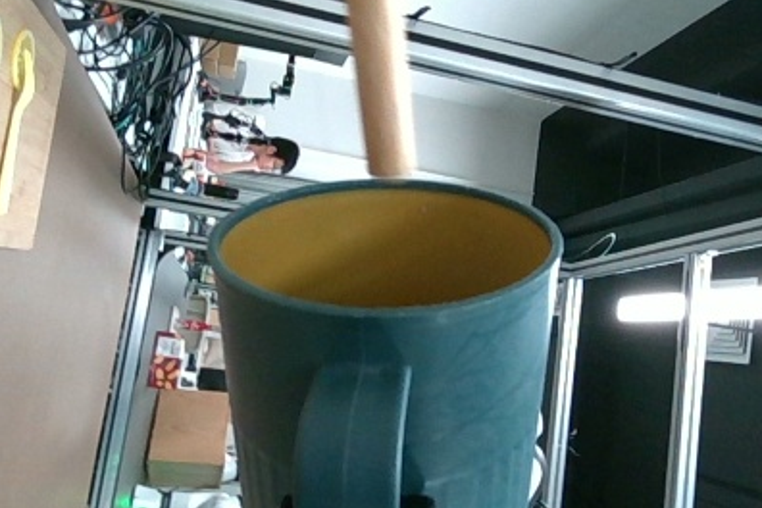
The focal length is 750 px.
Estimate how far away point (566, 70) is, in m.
0.798
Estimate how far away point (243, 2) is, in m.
0.714
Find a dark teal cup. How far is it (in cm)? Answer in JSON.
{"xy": [330, 356], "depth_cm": 13.6}
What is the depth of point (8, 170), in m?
0.701
